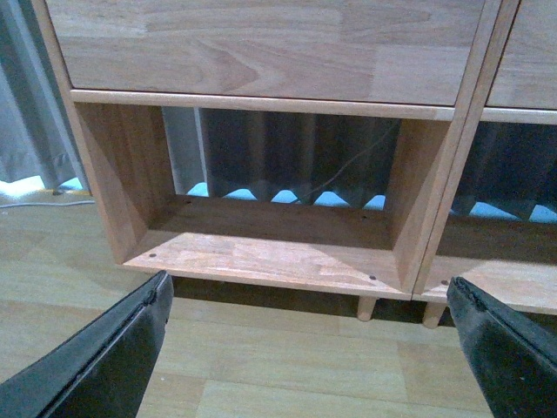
Estimate how far from the lens the spot at pixel (104, 45) is. (in millimetres) Tell me briefly. About 473 millimeters from the camera.
What's the distance to the spot at pixel (436, 104) from the camera position? (in millimetres) Answer in a sentence. It's 452 millimeters away.
The spot at pixel (90, 370) — depth? (in millimetres) Tell me briefly. Looks like 65 millimeters.
depth of the spot at pixel (359, 371)
(in millimetres) Answer in a sentence. I'd estimate 645 millimeters.
depth of the spot at pixel (390, 205)
(in millimetres) Answer in a sentence. That's 754 millimeters.
